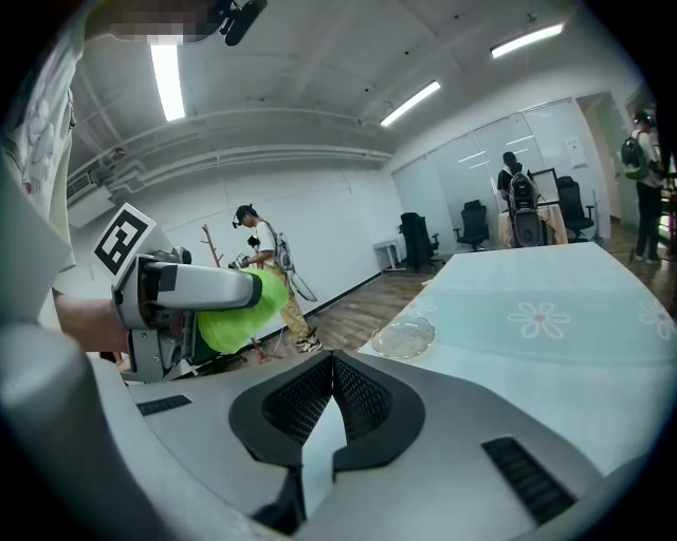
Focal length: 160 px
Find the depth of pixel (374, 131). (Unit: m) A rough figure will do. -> 3.09 m
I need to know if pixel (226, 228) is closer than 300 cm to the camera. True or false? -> true
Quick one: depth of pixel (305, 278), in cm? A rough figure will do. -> 271 cm
